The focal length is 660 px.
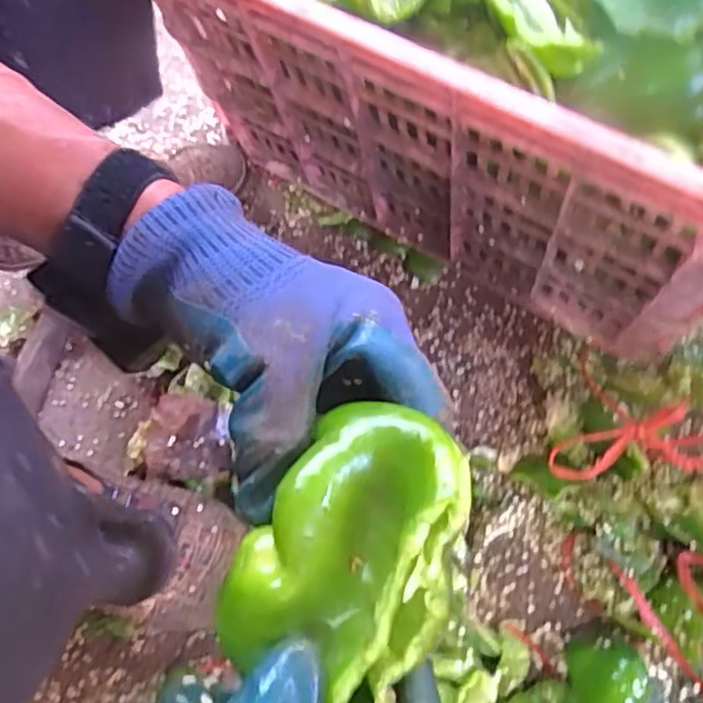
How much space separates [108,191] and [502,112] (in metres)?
0.213

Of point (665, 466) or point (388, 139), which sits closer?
point (388, 139)

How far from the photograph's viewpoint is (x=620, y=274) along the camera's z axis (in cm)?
46.1

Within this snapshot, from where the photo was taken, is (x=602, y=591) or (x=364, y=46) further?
(x=602, y=591)

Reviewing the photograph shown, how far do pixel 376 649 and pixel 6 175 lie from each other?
0.229m

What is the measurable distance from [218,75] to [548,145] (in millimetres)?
323

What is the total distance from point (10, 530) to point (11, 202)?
176 mm

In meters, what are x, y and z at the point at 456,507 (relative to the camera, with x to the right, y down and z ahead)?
(0.033, 0.046, 0.207)

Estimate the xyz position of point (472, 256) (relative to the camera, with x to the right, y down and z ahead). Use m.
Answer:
(0.115, -0.091, 0.598)

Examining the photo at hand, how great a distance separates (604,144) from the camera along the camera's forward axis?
32.6 cm

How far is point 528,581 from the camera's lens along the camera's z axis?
1.772ft

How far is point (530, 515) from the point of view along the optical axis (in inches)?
21.19

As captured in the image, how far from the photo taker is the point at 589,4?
14.23 inches

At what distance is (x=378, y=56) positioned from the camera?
36.7cm

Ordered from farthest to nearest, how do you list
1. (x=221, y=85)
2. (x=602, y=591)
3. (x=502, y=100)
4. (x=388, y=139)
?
(x=221, y=85)
(x=602, y=591)
(x=388, y=139)
(x=502, y=100)

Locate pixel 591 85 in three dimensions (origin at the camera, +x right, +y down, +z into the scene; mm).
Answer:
(147, -162, 368)

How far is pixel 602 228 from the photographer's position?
0.414 m

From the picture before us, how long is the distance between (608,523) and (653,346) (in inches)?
5.89

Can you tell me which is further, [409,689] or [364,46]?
[364,46]

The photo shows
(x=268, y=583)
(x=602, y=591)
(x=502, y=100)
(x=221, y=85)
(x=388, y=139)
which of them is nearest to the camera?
(x=268, y=583)

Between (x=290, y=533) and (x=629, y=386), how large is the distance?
0.406 meters

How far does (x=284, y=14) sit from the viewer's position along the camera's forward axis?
384 millimetres

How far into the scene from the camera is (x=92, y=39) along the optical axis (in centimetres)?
51.4
